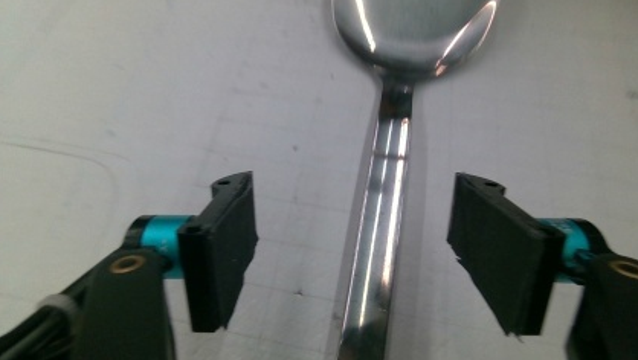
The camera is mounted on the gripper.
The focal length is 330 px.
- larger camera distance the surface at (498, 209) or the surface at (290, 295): the surface at (290, 295)
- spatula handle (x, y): (377, 249)
